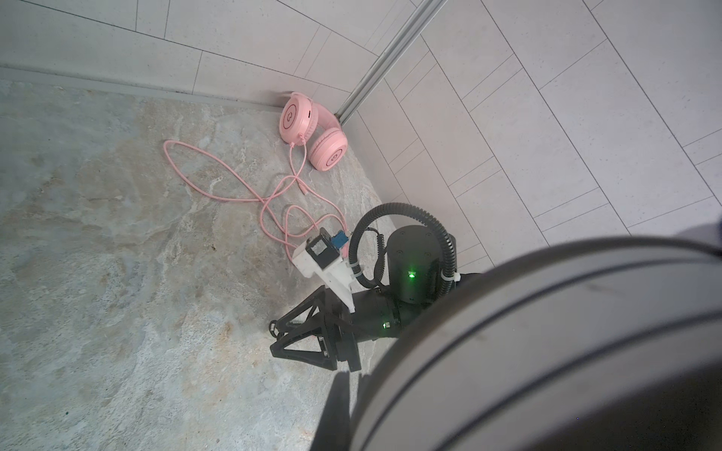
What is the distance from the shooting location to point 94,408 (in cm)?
25.0

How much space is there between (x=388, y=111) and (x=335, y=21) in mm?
280

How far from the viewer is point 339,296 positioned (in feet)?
0.958

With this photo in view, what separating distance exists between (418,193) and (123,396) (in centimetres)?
74.4

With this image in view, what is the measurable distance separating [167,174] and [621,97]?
83.7 cm

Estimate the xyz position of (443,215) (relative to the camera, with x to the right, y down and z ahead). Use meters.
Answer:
(0.283, -0.068, 0.753)

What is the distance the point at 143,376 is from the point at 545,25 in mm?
887

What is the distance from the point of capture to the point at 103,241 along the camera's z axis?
12.16 inches

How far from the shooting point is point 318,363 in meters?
0.297

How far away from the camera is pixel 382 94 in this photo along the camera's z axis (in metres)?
0.765

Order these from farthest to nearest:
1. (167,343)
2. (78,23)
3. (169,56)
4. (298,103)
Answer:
(298,103), (169,56), (78,23), (167,343)

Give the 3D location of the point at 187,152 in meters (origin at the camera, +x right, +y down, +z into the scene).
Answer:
(-0.273, -0.140, 0.429)

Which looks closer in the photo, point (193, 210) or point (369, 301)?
point (369, 301)

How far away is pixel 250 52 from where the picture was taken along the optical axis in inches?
19.79

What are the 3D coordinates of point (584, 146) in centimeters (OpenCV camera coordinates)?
(50.8, -18.9, 54.3)

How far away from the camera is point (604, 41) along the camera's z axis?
48.8 cm

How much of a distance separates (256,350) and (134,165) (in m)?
0.308

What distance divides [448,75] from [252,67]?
1.570 ft

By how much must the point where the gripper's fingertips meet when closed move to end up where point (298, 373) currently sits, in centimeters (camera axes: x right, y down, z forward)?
(-7.8, 14.5, 30.2)

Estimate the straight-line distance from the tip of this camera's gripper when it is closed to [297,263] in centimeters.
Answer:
18.9

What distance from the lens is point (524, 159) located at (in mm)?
607

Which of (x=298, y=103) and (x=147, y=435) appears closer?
(x=147, y=435)

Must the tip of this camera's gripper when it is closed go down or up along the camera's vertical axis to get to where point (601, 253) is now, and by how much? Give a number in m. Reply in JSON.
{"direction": "up", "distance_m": 0.049}

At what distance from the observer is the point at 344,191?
26.43 inches

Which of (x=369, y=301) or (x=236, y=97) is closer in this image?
(x=369, y=301)

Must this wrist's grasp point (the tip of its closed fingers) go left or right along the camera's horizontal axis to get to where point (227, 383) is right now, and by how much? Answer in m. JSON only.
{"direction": "left", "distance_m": 0.158}

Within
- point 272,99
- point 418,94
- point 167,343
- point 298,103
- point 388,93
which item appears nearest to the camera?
point 167,343
